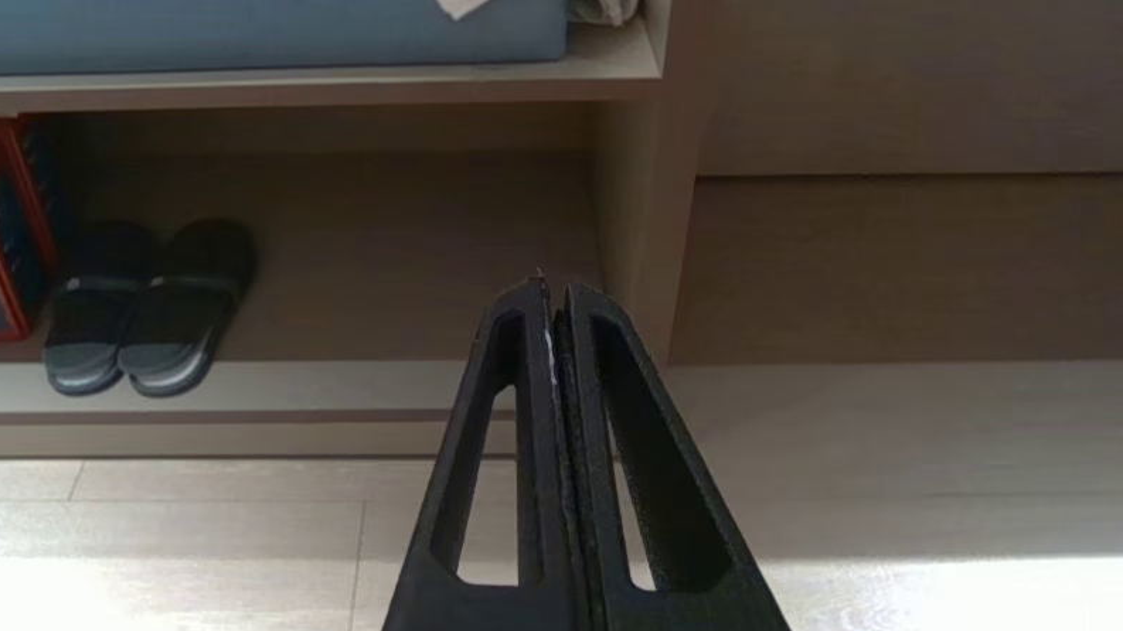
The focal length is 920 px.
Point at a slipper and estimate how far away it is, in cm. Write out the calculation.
Pixel: (189, 306)
Edge pixels: (147, 287), (226, 326)
Apparent size = √((226 - 147)² + (326 - 287)²) = 88 px
Real size ≈ 10.2 cm
Depth = focal length · real size / apparent size = 920 · 10.2 / 88 = 106.6 cm
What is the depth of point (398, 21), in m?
0.690
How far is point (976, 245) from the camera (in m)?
1.209
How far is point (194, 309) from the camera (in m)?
1.004
